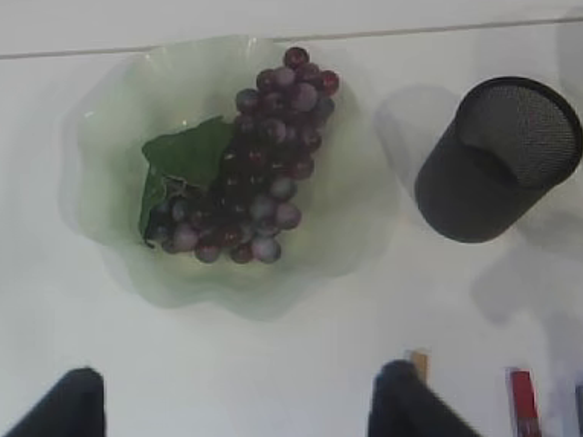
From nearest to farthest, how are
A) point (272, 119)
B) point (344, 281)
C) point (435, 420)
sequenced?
1. point (435, 420)
2. point (272, 119)
3. point (344, 281)

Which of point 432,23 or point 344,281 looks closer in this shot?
point 344,281

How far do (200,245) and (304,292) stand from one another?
0.294 feet

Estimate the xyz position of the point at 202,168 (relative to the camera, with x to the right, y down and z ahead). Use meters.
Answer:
(-0.061, -0.034, 0.510)

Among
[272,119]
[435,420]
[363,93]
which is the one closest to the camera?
[435,420]

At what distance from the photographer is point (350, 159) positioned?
554 mm

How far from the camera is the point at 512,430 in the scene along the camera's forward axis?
1.749 ft

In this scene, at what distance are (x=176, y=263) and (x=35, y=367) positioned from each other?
12.1 centimetres

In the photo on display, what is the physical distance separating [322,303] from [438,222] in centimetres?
10.7

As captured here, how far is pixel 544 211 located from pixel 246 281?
9.45 inches

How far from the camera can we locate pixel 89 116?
52.3cm

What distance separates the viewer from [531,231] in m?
0.593

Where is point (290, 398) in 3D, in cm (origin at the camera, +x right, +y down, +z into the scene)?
(-0.1, 12.4, 52.2)

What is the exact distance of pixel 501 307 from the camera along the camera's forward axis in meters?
0.566

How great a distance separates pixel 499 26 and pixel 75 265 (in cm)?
40.8

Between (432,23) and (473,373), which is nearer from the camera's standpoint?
(473,373)

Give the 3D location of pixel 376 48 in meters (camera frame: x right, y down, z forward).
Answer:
(0.070, -0.143, 0.641)

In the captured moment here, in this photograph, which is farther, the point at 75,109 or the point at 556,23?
the point at 556,23

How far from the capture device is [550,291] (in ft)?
1.891

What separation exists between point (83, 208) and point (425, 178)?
0.251 m

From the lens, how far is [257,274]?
54.0 cm

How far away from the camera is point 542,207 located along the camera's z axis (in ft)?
1.977

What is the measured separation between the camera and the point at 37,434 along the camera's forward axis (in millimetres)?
92
